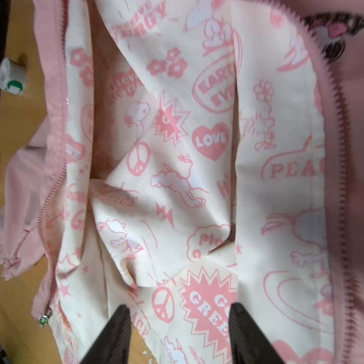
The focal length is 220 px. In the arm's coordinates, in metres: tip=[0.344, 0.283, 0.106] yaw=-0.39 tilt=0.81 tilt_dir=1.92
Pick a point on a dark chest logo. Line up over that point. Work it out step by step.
Dark chest logo: pixel (334, 29)
Where the gripper would land: (236, 274)
Error right in the image ~ 0.065 m
Error up in the image ~ 0.151 m
Image right, in the arm's axes = (cos(yaw), sin(yaw)) = (cos(-0.39), sin(-0.39)) = (0.925, -0.380)
Image up, in the arm's axes = (-sin(yaw), cos(yaw)) = (0.380, 0.925)
Move = error right * image right + error up * image up = 0.065 * (0.925, -0.380) + 0.151 * (0.380, 0.925) = (0.118, 0.115) m
Target = tip + move = (0.344, 0.283) + (0.118, 0.115) = (0.462, 0.398) m
Length of the move = sqrt(0.118**2 + 0.115**2) = 0.165 m
Already lined up (within 0.02 m)? 0.165 >= 0.02, so no
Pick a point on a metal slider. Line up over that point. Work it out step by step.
Metal slider: pixel (46, 317)
Where the gripper would land: (236, 274)
Error right in the image ~ -0.302 m
Error up in the image ~ -0.106 m
Image right, in the arm's axes = (cos(yaw), sin(yaw)) = (cos(-0.39), sin(-0.39)) = (0.925, -0.380)
Image up, in the arm's axes = (-sin(yaw), cos(yaw)) = (0.380, 0.925)
Move = error right * image right + error up * image up = -0.302 * (0.925, -0.380) + (-0.106) * (0.380, 0.925) = (-0.320, 0.017) m
Target = tip + move = (0.344, 0.283) + (-0.320, 0.017) = (0.024, 0.300) m
Length of the move = sqrt((-0.320)**2 + 0.017**2) = 0.320 m
Already lined up (within 0.02 m)? 0.320 >= 0.02, so no
